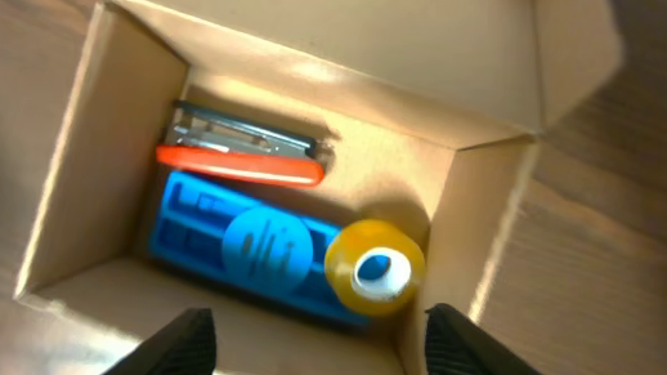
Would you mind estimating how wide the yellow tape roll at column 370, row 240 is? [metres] Around 0.058m
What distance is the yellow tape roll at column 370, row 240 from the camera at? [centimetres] Around 23.7cm
